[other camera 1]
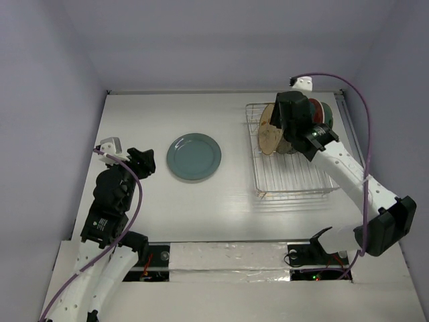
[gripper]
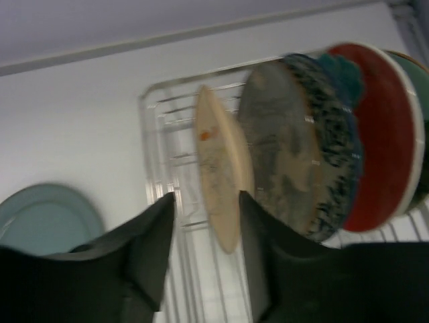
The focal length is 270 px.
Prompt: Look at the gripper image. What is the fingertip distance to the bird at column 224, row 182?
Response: approx. 17.9cm

